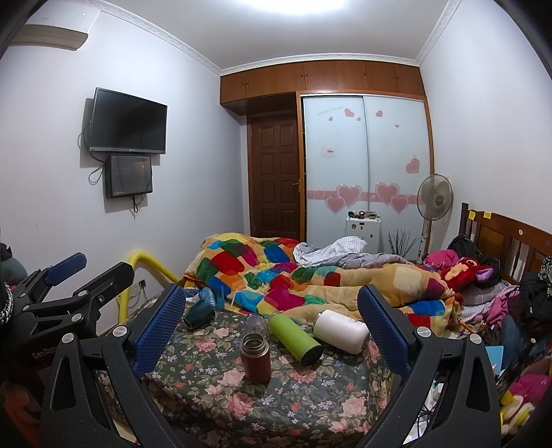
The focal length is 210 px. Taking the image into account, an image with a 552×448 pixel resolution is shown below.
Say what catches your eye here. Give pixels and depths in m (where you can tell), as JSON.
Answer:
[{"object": "yellow tube", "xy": [151, 265], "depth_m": 1.543}, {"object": "air conditioner", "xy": [52, 34]}]

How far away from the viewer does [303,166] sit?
2.290 meters

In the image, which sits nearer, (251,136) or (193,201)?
(193,201)

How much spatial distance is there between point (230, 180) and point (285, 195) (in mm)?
803

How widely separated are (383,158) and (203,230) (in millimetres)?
2137

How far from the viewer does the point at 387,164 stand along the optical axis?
1.988m

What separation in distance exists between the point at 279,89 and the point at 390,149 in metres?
1.453

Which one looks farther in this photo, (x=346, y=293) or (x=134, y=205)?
(x=134, y=205)

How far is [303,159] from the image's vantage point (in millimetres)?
2275

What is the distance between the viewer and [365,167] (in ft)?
6.845

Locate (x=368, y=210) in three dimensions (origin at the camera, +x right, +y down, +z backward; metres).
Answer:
(1.089, -0.189, -2.162)

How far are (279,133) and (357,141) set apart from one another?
1245 mm

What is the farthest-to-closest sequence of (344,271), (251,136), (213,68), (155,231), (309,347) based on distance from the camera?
(251,136) → (213,68) → (155,231) → (344,271) → (309,347)

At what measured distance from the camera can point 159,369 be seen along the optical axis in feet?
1.312

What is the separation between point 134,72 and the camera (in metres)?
1.088

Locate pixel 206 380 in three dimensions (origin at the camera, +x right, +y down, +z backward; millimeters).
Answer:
(-146, 353, -387)

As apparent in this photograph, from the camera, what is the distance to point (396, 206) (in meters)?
2.037

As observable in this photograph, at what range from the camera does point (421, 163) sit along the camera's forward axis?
1841mm
